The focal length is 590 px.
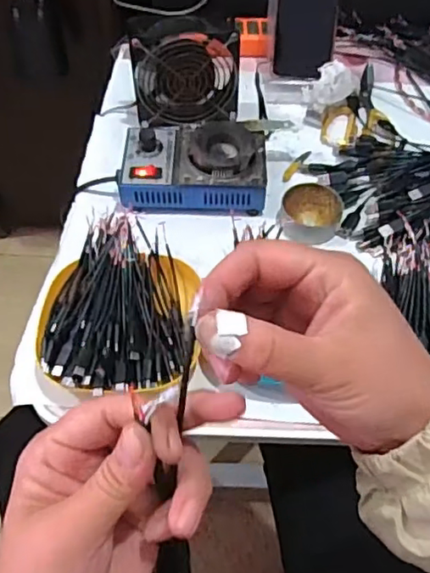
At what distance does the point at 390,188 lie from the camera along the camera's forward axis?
63.1 centimetres

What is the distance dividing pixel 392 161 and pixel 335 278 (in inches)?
17.61

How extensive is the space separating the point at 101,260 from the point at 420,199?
0.342 metres

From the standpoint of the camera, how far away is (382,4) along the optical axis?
780 mm

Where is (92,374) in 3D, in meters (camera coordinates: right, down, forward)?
(-0.096, 0.069, 0.475)

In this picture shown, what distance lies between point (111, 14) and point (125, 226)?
42.1 cm

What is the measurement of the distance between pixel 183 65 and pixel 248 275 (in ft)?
1.532

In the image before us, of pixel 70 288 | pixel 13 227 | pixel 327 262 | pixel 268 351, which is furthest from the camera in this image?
pixel 13 227

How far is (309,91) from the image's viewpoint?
0.717 m

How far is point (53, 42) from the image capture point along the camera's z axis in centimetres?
84.4

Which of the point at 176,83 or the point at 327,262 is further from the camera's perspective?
the point at 176,83

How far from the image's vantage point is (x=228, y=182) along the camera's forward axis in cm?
60.2

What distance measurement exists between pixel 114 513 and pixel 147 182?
1.327ft

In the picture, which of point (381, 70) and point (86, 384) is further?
point (381, 70)

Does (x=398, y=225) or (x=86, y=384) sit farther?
(x=398, y=225)

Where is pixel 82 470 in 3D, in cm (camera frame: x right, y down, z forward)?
(-5.8, 8.1, 26.9)

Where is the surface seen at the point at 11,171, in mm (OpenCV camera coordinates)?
(-375, -215, 1125)

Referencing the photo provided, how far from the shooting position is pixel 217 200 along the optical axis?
61.0cm

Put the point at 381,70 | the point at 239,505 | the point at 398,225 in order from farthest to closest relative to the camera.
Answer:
the point at 239,505 > the point at 381,70 > the point at 398,225

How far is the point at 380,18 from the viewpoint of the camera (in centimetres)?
78.9

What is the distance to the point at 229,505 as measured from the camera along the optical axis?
37.01 inches

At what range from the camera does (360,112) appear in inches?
28.17

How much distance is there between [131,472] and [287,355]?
3.22 inches
